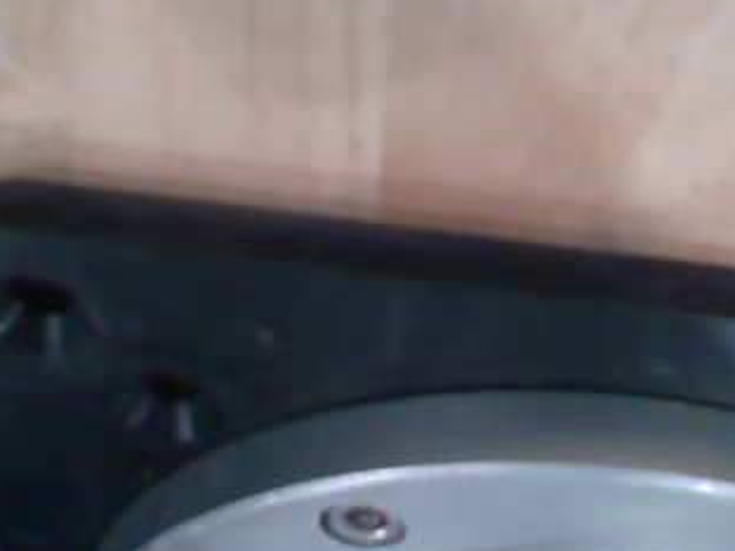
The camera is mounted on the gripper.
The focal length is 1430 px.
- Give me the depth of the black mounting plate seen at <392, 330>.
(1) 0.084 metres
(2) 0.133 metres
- 2
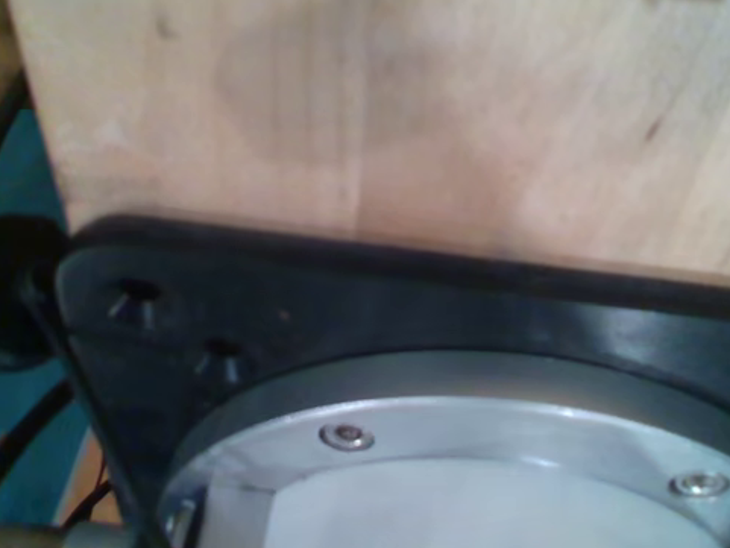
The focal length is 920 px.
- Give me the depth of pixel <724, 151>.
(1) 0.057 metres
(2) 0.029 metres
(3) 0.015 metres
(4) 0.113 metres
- 4
